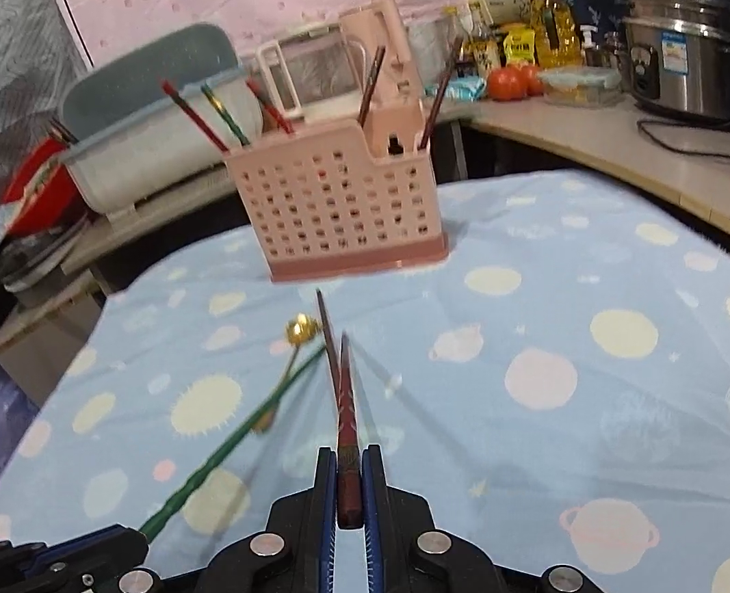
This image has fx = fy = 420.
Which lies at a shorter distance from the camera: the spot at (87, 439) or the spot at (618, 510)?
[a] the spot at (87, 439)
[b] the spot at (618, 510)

b

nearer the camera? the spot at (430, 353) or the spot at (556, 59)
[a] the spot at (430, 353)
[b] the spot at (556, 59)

a

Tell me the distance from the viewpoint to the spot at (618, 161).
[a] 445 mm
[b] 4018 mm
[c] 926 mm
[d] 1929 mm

a

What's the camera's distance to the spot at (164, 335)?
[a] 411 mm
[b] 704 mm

a

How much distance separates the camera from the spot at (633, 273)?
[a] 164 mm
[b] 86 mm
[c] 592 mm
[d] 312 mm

d

